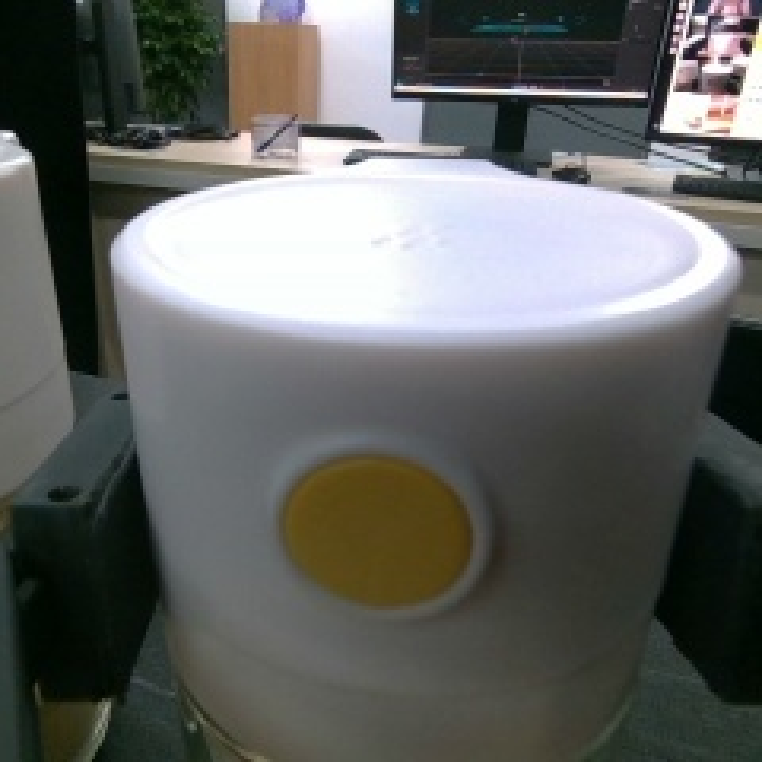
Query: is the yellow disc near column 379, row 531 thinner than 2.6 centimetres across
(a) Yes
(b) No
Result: (a) Yes
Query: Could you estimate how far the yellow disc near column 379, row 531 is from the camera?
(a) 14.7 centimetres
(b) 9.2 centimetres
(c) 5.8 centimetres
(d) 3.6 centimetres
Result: (c) 5.8 centimetres
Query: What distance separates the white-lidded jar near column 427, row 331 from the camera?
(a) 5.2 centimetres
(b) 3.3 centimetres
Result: (a) 5.2 centimetres
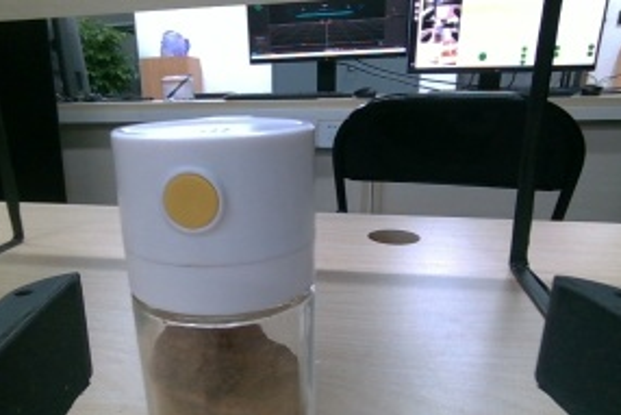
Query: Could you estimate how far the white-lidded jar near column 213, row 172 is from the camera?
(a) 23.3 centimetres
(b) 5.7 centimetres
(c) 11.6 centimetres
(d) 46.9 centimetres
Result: (c) 11.6 centimetres
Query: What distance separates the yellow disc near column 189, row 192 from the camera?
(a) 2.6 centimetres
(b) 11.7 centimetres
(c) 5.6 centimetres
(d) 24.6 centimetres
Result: (b) 11.7 centimetres
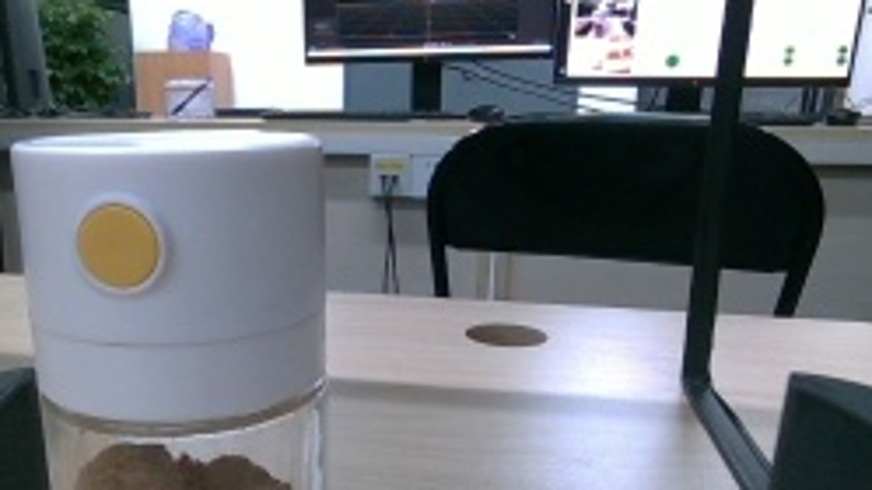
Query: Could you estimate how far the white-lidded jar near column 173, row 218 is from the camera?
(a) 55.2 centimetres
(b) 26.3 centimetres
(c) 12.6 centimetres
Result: (c) 12.6 centimetres
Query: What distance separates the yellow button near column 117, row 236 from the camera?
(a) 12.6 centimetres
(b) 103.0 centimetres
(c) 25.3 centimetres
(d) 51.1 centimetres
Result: (a) 12.6 centimetres
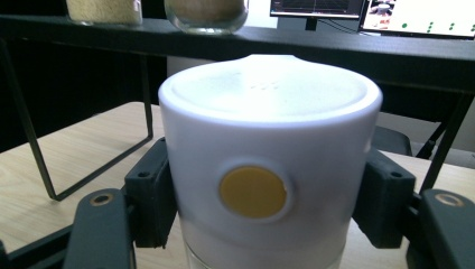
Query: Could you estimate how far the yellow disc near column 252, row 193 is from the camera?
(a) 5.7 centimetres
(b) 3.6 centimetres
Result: (a) 5.7 centimetres
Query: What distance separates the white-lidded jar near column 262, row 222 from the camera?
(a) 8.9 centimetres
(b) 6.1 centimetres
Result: (b) 6.1 centimetres
